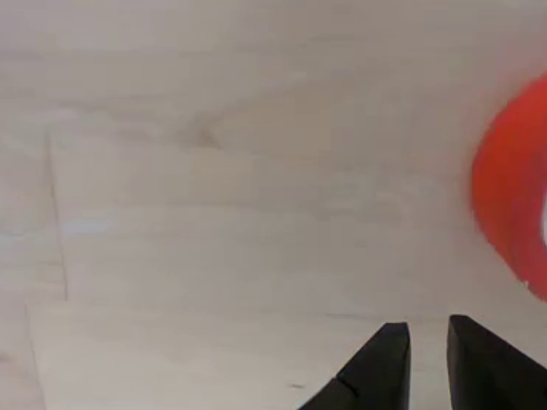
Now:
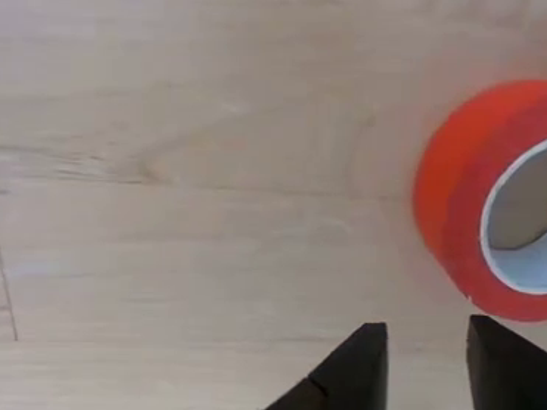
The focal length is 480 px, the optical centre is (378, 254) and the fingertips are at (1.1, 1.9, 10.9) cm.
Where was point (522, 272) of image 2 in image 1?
out of view
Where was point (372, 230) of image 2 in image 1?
[427, 210]
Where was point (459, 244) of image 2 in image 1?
[518, 229]
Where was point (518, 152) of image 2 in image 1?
out of view
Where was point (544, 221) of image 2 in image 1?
out of view
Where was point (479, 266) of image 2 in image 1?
[539, 252]
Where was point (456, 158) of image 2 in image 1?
[523, 139]
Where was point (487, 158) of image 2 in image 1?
out of view
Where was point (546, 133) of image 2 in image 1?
out of view
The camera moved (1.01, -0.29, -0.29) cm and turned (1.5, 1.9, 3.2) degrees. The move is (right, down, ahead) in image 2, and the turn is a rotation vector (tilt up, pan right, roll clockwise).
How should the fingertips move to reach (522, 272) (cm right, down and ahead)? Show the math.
In image 1: out of view, so can't triangulate
Depth ≈ 14.2 cm
Right of the camera = (x − centre x) × depth ÷ focal length = (522 − 378) × 14.2 ÷ 480 = 4.3 cm
Down from the camera = (y − centre y) × depth ÷ focal length = (272 − 254) × 14.2 ÷ 480 = 0.5 cm
From the fingertips = (right, down, depth) − fingertips = (4.3, 0.5, 14.2) − (1.1, 1.9, 10.9) = (3.2, -1.4, 3.3) cm
Between the fingers? no
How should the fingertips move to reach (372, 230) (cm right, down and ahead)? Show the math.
In image 1: (427, 210)
Lens distortion: small
With the camera's turn undone = (427, 210) rotated by (-1.5, -1.9, -3.2) degrees = (409, 221)
Disparity in x = 409 − 372 = 37 px
Pixels from centre = 409 − 378 = 31 px
Depth = (focal length × move right − pixels from centre × move ahead) ÷ disparity = (480 × 1.01 − 31 × (-0.29)) ÷ 37 = (484.8 − (-8.99)) ÷ 37 = 493.79 ÷ 37 = 13.3 cm
Right of the camera = (x − centre x) × depth ÷ focal length = (372 − 378) × 13.3 ÷ 480 = -0.2 cm
Down from the camera = (y − centre y) × depth ÷ focal length = (230 − 254) × 13.3 ÷ 480 = -0.7 cm
From the fingertips = (right, down, depth) − fingertips = (-0.2, -0.7, 13.3) − (1.1, 1.9, 10.9) = (-1.3, -2.6, 2.4) cm
Between the fingers? no
